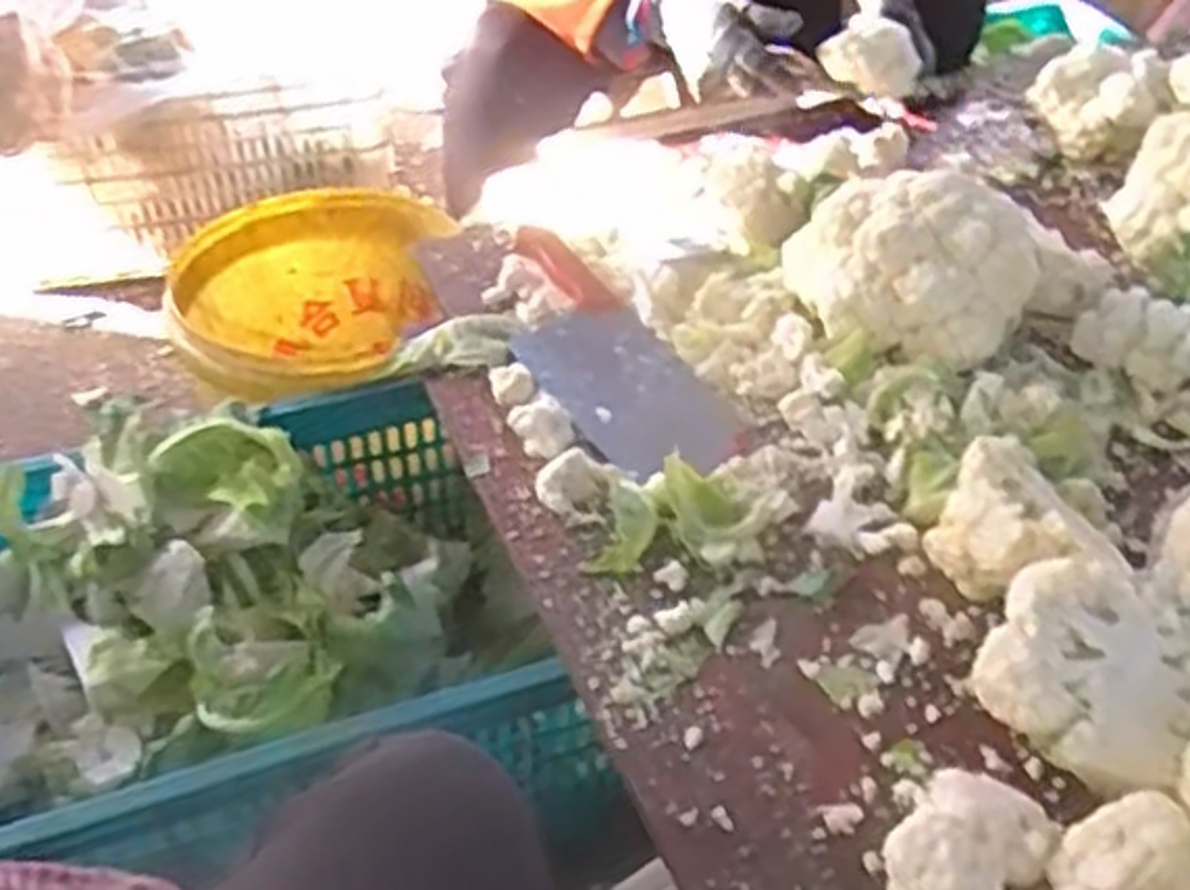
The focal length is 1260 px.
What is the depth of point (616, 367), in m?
0.904
